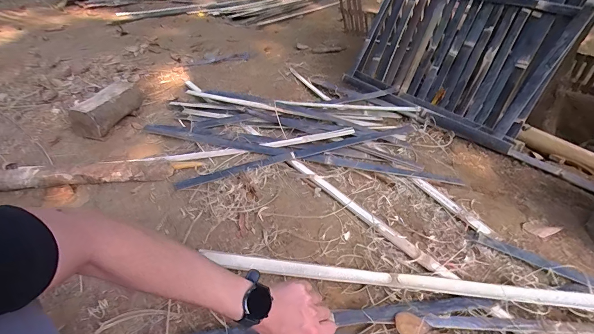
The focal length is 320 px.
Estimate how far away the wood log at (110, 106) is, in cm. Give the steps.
Endpoints: (73, 130), (141, 91)
Actual size ≈ 30.7 cm
Size in the image = √((141 - 73)² + (130 - 91)²) = 78 px
Distance = focal length × actual size / size in the image = 320 × 30.7 / 78 = 125.9 cm
